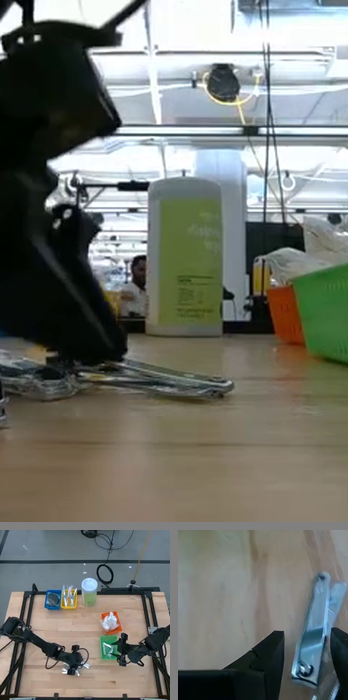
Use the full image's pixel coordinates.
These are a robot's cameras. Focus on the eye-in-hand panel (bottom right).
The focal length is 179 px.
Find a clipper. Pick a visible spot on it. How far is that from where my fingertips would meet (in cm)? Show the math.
Where the fingertips would meet: pixel (306, 634), depth ≈ 11.0 cm
Clipper: pixel (311, 641), depth ≈ 11.4 cm
Ahead = object depth − fingertip depth = 11.4 − 11.0 = 0.4 cm
Right of the fingertips ≈ 0.4 cm
Down from the fingertips ≈ 0.6 cm
Distance = √(ahead² + right² + down²) = √(0.4² + 0.4² + 0.6²) = 0.8 cm
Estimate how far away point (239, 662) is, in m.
0.065
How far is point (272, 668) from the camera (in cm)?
7.0
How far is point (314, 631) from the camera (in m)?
0.117
